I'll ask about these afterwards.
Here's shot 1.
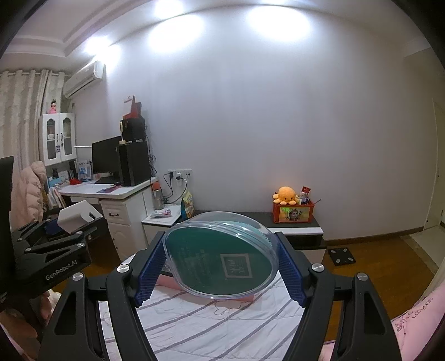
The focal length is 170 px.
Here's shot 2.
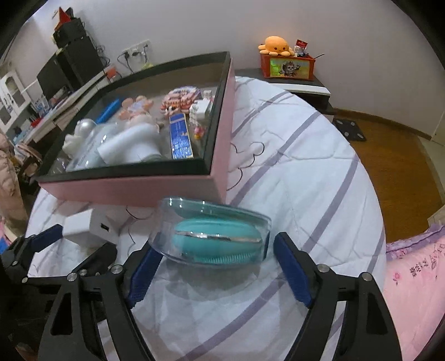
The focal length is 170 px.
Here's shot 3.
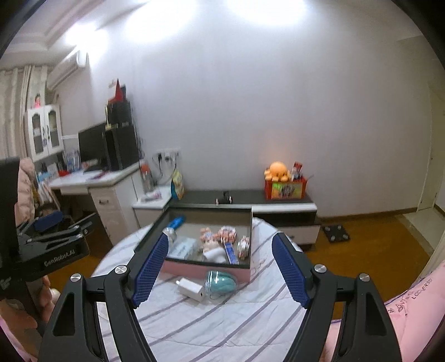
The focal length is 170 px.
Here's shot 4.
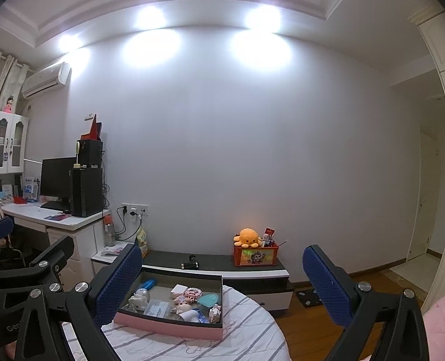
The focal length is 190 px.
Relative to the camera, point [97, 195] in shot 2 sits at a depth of 0.5 feet.
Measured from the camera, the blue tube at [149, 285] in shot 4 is 1.7 feet away.
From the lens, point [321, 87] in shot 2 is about 2.5 feet away.
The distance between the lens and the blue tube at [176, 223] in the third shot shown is 1.8 feet.
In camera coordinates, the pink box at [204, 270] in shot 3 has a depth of 1.1 feet.
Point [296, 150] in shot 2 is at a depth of 0.5 feet.
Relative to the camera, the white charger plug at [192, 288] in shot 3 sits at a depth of 1.0 feet.
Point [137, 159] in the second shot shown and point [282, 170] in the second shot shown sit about 0.4 feet from each other.
